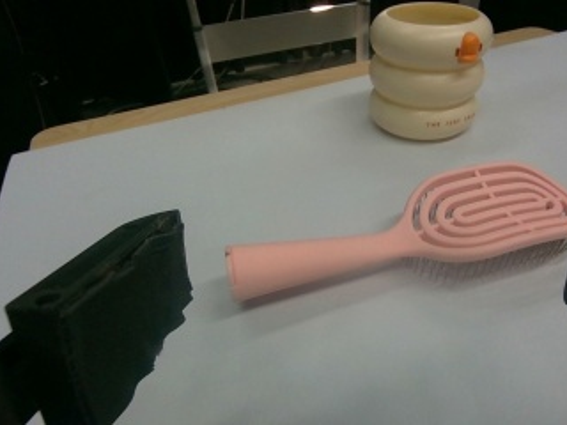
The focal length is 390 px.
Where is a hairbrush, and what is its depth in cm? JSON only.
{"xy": [489, 209], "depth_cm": 23.3}
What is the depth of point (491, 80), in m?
0.458
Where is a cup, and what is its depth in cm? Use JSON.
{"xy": [433, 38], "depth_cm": 29.4}
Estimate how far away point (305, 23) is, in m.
1.751
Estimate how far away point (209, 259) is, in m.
0.248
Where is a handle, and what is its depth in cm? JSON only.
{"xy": [270, 268], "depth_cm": 20.0}
